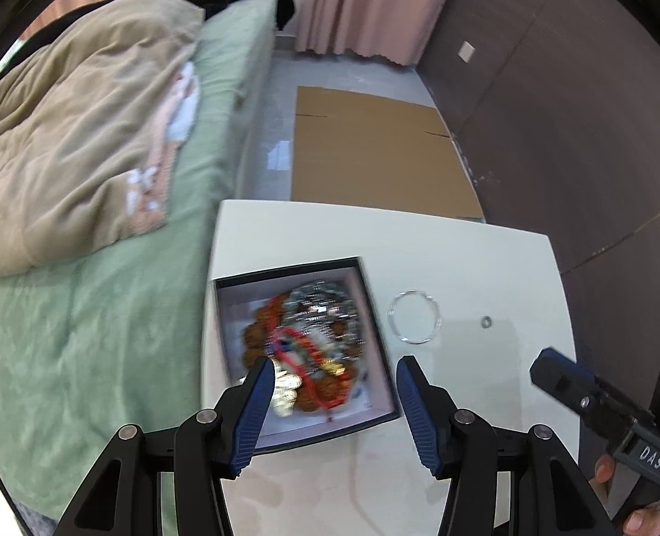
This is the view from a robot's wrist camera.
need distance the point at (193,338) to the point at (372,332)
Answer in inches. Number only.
5.9
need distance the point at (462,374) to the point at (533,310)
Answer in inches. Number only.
5.4
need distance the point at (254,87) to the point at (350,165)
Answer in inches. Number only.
17.3
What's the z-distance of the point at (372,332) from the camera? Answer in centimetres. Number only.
18.8
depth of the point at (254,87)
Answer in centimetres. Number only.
54.8
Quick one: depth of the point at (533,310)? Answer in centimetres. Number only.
27.5
